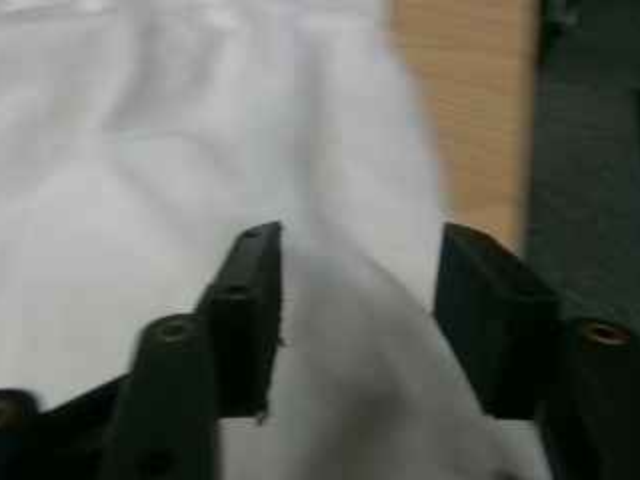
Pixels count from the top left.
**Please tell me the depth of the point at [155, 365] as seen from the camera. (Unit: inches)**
2.5 inches

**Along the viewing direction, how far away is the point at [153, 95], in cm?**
23.3 centimeters

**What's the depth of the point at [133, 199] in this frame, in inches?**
7.7 inches

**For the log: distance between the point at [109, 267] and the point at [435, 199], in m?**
0.147 meters

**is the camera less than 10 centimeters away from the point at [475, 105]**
no

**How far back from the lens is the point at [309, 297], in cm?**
17.6 centimeters

